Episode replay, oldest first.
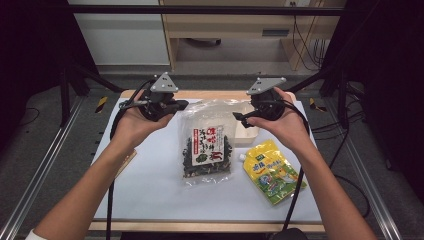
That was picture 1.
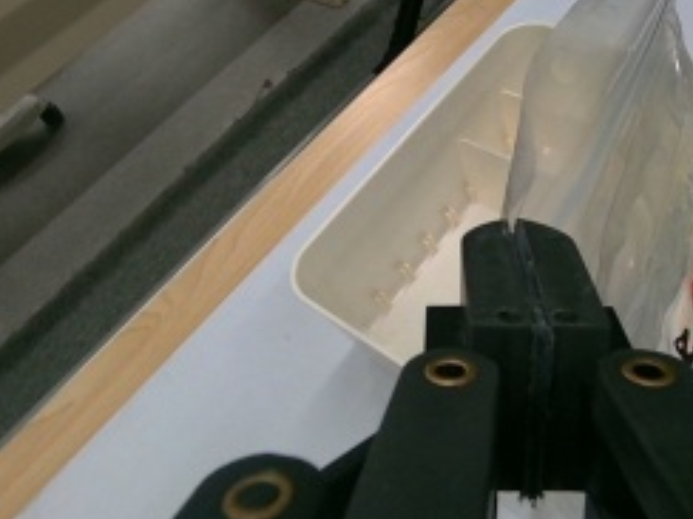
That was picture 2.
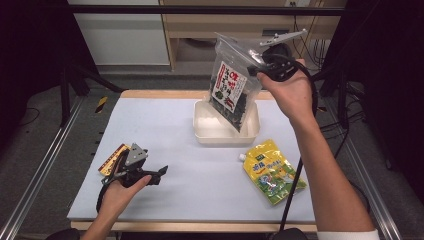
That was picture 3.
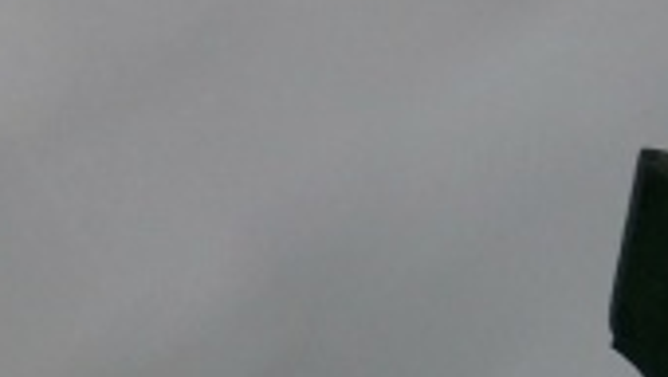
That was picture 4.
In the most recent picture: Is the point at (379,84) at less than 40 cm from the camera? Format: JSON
{"result": true}

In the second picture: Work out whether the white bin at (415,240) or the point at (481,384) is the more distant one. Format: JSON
{"result": "white bin at (415,240)"}

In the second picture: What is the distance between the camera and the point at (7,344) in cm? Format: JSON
{"result_cm": 139.2}

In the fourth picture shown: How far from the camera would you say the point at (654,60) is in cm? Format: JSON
{"result_cm": 23.1}

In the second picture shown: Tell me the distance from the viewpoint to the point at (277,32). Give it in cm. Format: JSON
{"result_cm": 170.7}

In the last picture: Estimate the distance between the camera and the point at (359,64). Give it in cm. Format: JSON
{"result_cm": 22.1}

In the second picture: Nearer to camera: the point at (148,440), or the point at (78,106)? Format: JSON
{"result": "point at (148,440)"}

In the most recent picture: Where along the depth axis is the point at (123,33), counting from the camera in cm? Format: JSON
{"result_cm": 22.0}

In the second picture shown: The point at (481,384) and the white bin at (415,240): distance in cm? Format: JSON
{"result_cm": 33.4}

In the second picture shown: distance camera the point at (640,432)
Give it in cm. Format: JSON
{"result_cm": 5.8}

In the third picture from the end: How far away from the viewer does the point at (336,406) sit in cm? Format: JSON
{"result_cm": 38.2}

